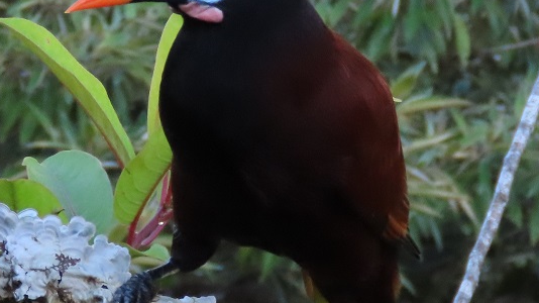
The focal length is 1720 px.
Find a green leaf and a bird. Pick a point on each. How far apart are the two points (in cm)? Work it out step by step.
Green leaf: pixel (75, 83), depth ~ 98.9 cm
Bird: pixel (273, 140), depth ~ 100.4 cm
Offset in the image plane ~ 11.9 cm
Depth offset = 100.4 - 98.9 = 1.5 cm
Distance = sqrt(offset in the image plane**2 + depth offset**2) = sqrt(11.9**2 + 1.5**2) = 12.0 cm
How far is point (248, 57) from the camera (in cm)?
101.0
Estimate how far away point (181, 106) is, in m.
1.01
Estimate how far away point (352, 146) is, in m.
1.05
